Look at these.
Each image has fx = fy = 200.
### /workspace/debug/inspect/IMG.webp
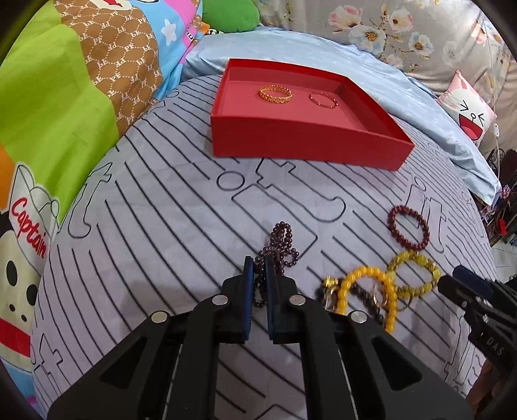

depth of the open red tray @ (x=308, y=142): 0.18 metres
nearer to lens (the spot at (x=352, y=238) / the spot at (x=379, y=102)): the spot at (x=352, y=238)
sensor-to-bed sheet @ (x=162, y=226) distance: 0.15 metres
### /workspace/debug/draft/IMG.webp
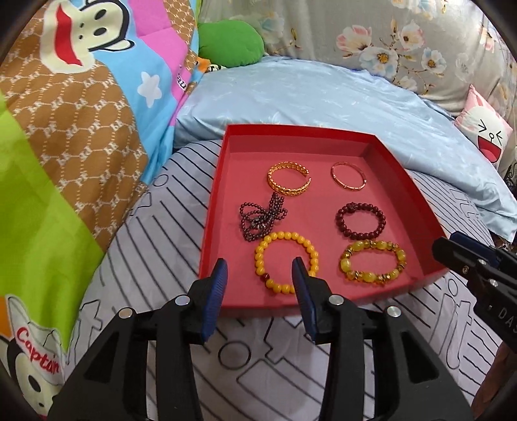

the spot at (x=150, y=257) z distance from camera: 0.18 metres
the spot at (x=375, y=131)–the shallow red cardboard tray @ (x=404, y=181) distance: 0.16 metres
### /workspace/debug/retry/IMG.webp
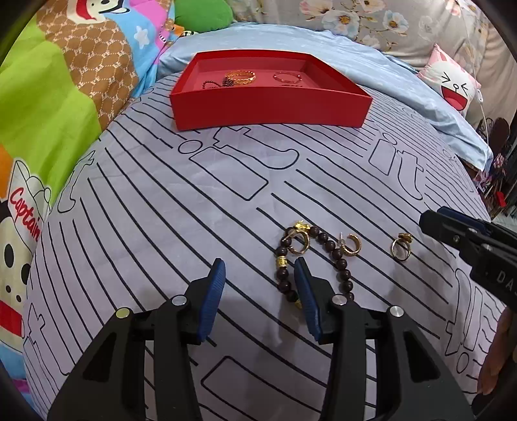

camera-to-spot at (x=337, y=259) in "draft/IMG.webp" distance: 0.18 metres
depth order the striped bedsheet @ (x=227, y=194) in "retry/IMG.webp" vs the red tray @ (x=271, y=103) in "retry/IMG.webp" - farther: the red tray
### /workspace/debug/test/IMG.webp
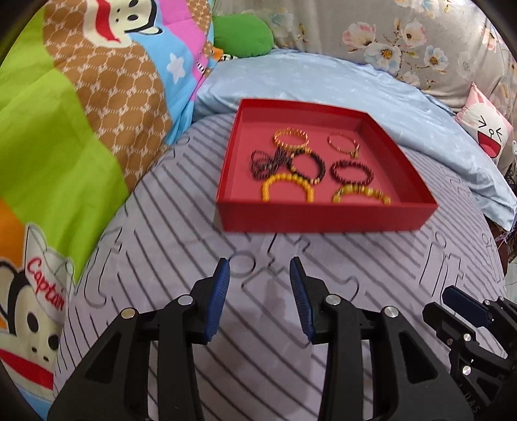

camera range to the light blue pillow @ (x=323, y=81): 0.47 metres
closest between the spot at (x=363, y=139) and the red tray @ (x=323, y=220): the red tray @ (x=323, y=220)
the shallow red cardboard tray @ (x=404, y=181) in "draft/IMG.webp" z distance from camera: 0.21 metres
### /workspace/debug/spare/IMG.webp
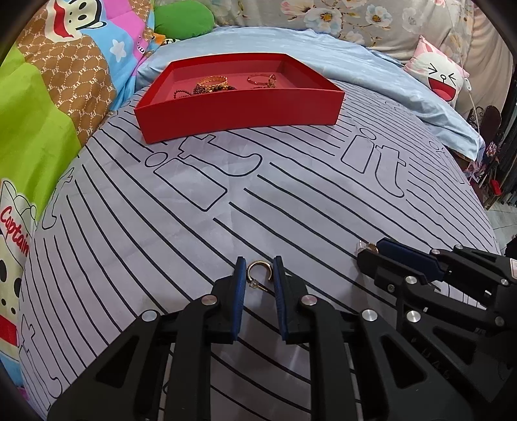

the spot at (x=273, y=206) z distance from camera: 0.16 metres
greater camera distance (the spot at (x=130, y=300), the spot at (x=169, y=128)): the spot at (x=169, y=128)
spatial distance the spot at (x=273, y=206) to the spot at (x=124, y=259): 0.13 metres
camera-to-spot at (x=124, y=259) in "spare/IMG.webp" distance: 0.12 metres
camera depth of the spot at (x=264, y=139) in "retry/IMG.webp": 0.20 metres
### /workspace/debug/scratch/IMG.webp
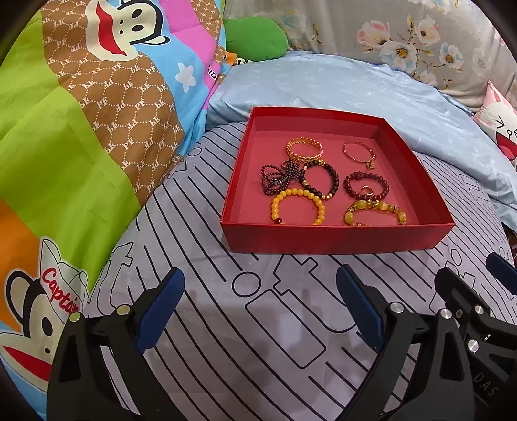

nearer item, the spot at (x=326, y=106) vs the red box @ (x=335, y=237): the red box @ (x=335, y=237)
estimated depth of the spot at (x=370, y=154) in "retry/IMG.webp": 0.20 metres
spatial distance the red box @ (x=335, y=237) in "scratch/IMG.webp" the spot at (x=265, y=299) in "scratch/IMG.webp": 0.08 metres
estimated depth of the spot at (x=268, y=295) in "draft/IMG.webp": 0.16 metres
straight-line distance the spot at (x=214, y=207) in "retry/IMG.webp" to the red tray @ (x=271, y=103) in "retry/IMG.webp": 0.13 metres
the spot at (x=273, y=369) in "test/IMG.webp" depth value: 0.12 metres
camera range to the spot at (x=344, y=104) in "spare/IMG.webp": 0.28 metres
